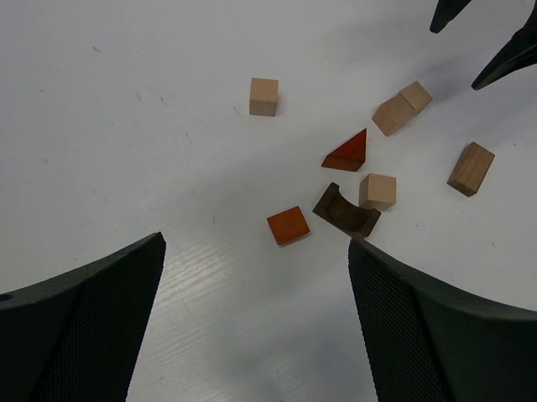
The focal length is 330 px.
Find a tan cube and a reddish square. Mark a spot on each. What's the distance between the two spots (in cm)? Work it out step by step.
Tan cube: at (263, 90), depth: about 36.4 cm
Reddish square: at (288, 225), depth: about 33.3 cm
Gap in the image plane: about 15.1 cm
Depth gap = 36.4 - 33.3 = 3.1 cm
Distance = sqrt(gap in the image plane^2 + depth gap^2) = sqrt(15.1^2 + 3.1^2) = 15.4 cm
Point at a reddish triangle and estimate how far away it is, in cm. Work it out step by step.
Position in the image: (347, 158)
Opposite edges: (342, 145), (358, 168)
Size in pixels = sqrt((358 - 342)^2 + (168 - 145)^2) = 28 px
True size: about 3.2 cm
Distance = focal length * true size / size in pixels = 330 * 3.2 / 28 = 37.7 cm
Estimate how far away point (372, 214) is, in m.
0.33
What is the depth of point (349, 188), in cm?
36.8
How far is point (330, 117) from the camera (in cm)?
39.3
